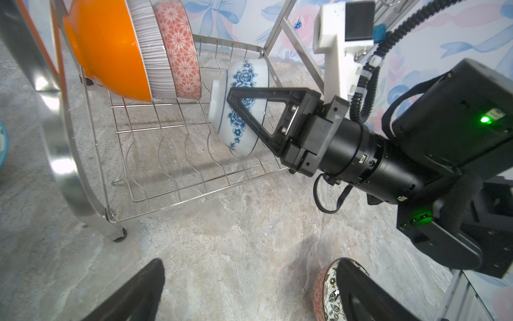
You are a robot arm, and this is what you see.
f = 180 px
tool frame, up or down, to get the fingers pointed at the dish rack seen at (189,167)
down

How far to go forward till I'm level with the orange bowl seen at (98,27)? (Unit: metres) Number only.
0.143

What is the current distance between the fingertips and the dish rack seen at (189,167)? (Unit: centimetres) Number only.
22.7

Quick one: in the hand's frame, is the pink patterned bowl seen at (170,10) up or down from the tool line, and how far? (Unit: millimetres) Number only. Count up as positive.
141

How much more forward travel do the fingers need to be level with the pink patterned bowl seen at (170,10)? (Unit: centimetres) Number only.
18.9

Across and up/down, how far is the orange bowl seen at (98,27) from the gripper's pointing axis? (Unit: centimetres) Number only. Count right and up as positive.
[-14.0, 11.9]

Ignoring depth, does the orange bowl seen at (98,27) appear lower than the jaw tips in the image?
no

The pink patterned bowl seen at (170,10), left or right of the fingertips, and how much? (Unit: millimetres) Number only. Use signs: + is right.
-89

